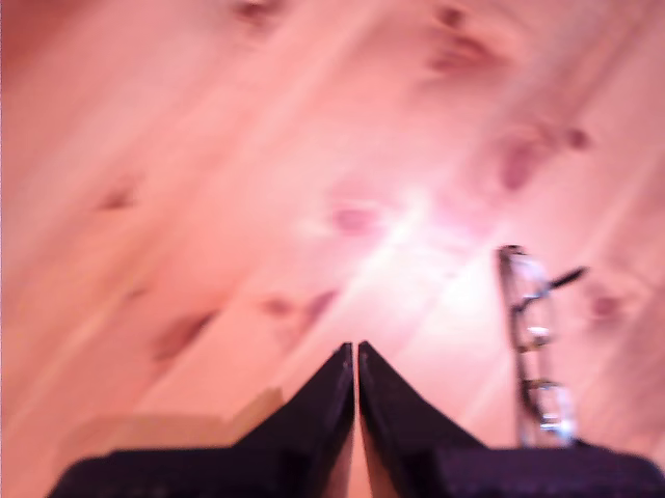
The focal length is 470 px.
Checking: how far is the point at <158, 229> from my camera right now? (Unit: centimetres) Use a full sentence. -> The distance from the camera to the point at <158, 229> is 27.9 cm.
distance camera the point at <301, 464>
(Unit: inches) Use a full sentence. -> The point at <301, 464> is at a depth of 2.7 in.
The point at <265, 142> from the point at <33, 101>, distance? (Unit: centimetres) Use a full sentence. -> The Euclidean distance from the point at <265, 142> to the point at <33, 101> measures 14.6 cm.
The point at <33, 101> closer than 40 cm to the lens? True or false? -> true
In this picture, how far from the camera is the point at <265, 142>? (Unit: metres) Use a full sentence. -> Relative to the camera, the point at <265, 142> sits at a depth of 0.290 m.
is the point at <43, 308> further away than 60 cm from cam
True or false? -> false
